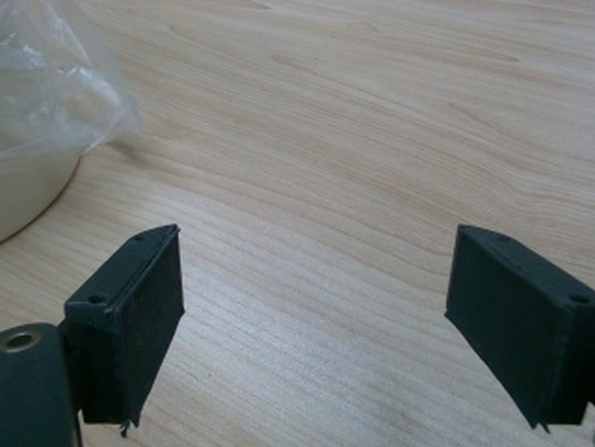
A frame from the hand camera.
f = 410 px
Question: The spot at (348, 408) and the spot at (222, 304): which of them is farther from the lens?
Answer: the spot at (222, 304)

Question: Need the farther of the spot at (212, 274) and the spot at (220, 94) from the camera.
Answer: the spot at (220, 94)

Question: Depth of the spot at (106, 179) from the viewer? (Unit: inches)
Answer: around 8.2 inches

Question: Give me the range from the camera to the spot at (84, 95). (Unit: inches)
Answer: around 7.3 inches

